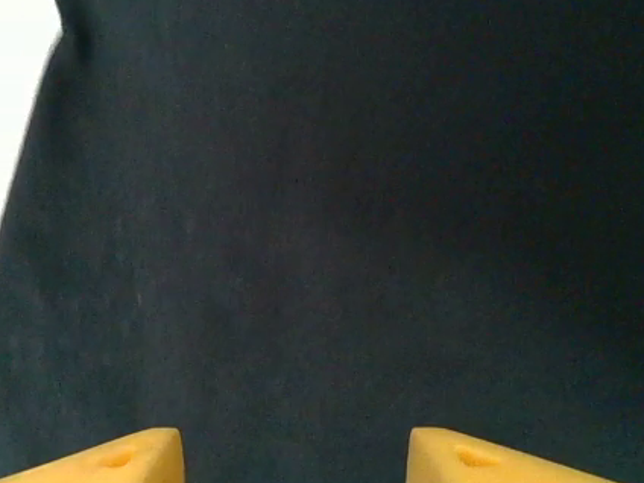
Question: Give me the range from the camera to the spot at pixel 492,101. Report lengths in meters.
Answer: approximately 0.153 meters

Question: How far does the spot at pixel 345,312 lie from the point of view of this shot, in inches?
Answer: approximately 6.9 inches

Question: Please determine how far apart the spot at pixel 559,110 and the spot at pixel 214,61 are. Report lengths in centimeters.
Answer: approximately 11.0 centimeters

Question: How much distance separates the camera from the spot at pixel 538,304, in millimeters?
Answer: approximately 150 millimeters

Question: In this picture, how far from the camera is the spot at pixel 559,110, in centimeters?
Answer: approximately 14.5 centimeters

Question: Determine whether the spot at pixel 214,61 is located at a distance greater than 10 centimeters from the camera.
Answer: yep

